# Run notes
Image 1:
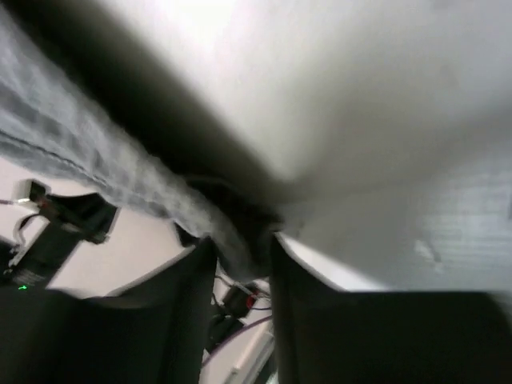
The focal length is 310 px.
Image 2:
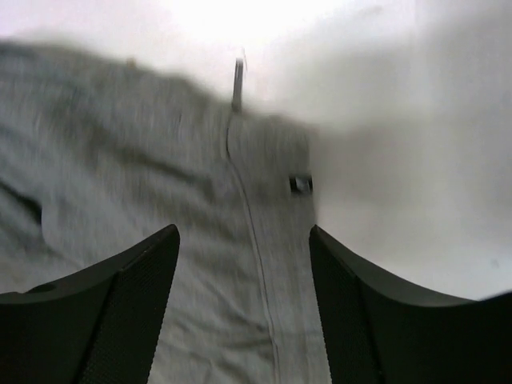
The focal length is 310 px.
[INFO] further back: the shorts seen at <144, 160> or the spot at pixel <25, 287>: the spot at pixel <25, 287>
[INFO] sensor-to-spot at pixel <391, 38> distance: 158 mm
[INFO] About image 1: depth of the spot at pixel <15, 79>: 96 mm
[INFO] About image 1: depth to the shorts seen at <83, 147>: 116 mm
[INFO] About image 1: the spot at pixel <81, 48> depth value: 99 mm
